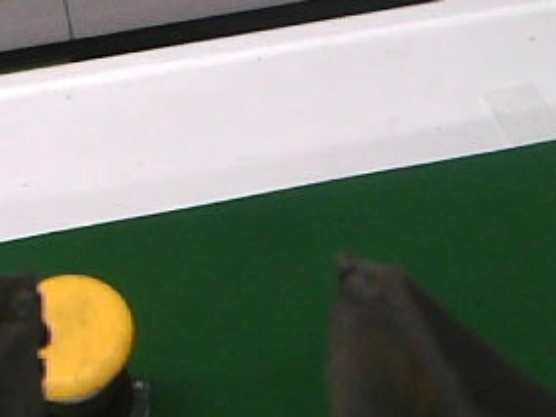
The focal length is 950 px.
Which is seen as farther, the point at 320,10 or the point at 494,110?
the point at 320,10

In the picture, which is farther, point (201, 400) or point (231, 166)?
point (231, 166)

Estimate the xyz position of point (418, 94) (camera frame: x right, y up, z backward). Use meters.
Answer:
(0.075, 0.061, -0.518)

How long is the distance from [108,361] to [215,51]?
29.1 centimetres

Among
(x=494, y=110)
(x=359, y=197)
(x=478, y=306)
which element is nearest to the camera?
(x=478, y=306)

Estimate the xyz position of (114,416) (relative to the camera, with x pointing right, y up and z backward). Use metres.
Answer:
(-0.052, -0.065, -0.307)

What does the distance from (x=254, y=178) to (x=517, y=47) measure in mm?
172

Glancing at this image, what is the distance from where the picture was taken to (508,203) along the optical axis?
39.0cm

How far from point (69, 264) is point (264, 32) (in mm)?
230

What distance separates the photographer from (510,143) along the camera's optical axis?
49.8cm

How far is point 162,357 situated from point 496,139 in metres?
0.23

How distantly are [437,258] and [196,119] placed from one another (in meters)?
0.18

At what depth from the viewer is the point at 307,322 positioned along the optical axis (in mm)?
357

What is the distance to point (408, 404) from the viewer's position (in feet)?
0.33

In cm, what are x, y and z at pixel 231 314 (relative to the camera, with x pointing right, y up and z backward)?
(-1.7, -3.9, -35.8)

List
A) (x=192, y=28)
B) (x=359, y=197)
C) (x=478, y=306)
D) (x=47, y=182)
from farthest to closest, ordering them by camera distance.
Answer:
(x=192, y=28)
(x=47, y=182)
(x=359, y=197)
(x=478, y=306)

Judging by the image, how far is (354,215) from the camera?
0.39 m

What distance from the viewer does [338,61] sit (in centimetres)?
53.4

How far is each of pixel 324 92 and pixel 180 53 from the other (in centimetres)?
8.6

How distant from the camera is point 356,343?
11.7cm

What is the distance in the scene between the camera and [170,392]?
339 mm

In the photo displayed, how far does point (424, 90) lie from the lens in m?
0.52
